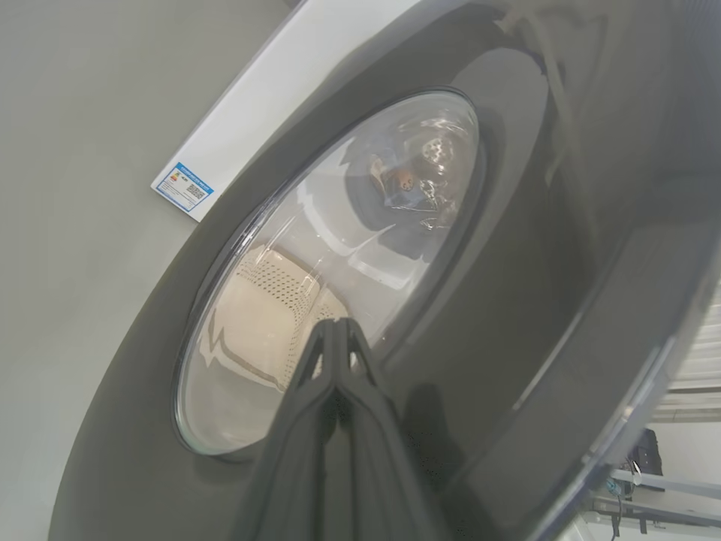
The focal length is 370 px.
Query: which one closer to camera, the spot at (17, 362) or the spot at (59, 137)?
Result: It looks like the spot at (17, 362) is nearer.
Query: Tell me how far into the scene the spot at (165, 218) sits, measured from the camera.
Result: I'd estimate 63.2 centimetres.
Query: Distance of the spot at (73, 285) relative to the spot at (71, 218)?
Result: ~10.6 centimetres
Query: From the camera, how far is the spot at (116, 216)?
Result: It's about 57.2 centimetres away.
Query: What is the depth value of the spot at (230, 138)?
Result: That's 49.5 centimetres.
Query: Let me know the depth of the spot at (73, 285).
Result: About 50.7 centimetres.
